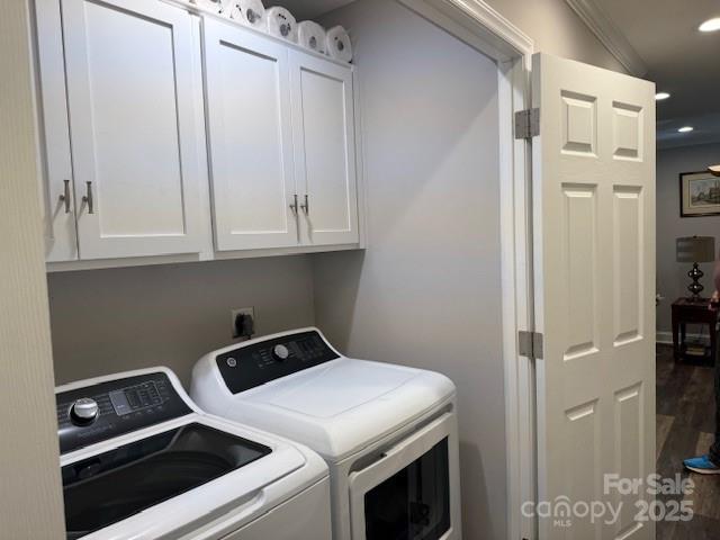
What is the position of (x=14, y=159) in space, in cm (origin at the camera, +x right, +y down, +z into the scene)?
(-34, -11, 50)

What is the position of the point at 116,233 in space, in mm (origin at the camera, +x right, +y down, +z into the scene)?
(-653, -98, 1363)

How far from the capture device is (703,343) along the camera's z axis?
5.48 meters

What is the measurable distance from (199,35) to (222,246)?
0.65 m

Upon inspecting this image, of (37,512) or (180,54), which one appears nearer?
(37,512)

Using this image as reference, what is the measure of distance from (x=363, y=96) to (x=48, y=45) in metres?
1.21

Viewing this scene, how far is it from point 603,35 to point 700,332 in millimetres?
4599

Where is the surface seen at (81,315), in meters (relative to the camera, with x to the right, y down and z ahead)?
(-0.87, 0.14, 1.59)

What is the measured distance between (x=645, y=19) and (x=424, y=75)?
1213 millimetres

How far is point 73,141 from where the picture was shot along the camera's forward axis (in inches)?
50.2

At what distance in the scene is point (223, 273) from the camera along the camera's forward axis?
202 cm

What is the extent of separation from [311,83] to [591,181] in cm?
108

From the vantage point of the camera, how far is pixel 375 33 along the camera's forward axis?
2.07 m

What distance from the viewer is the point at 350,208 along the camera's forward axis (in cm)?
212

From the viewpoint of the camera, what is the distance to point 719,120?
4602mm

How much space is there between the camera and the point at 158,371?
1.59 metres

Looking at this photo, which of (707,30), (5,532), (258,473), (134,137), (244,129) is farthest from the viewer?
(707,30)

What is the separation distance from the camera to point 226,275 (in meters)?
2.03

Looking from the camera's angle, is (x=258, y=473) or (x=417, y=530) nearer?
(x=258, y=473)

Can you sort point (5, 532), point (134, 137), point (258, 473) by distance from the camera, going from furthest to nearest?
point (134, 137)
point (258, 473)
point (5, 532)

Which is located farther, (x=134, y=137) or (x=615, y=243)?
(x=615, y=243)

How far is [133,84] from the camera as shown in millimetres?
1403

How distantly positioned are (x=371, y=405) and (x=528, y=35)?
4.29 feet
